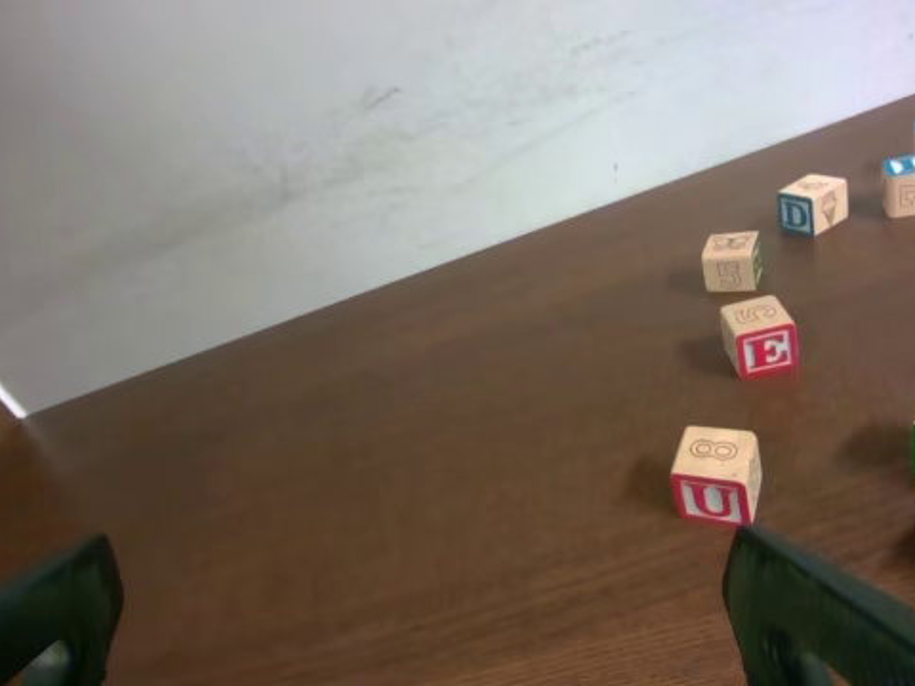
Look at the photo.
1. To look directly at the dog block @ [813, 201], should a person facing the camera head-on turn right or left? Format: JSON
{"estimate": "left"}
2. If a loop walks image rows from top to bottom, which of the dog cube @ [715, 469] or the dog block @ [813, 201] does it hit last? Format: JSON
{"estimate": "the dog cube"}
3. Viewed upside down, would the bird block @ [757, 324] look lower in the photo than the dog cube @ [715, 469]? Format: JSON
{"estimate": "yes"}
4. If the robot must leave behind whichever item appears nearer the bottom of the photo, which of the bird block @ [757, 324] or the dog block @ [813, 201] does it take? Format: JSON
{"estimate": "the dog block"}
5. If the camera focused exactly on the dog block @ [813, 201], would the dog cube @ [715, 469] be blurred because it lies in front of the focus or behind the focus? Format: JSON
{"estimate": "in front of the focus"}
